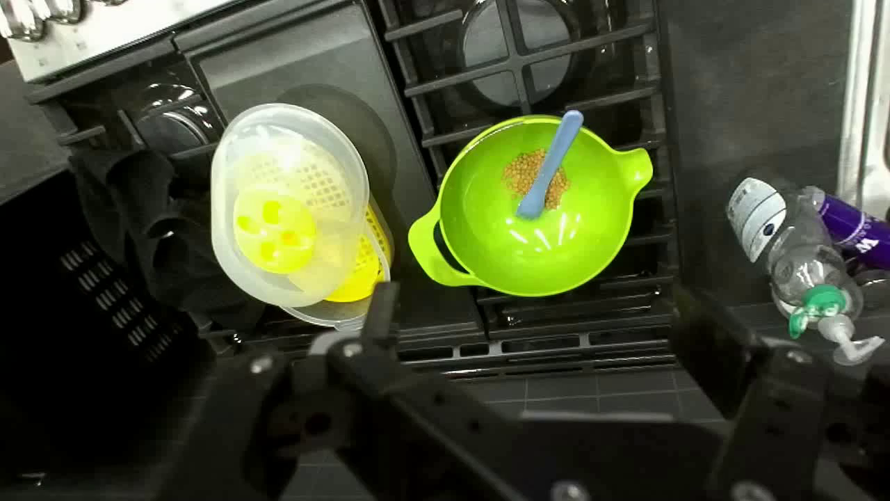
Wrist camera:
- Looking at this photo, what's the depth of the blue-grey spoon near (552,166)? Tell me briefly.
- About 490 millimeters from the camera.
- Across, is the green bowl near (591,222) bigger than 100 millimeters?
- yes
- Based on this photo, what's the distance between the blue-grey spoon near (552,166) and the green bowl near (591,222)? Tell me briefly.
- Just about 77 millimeters.
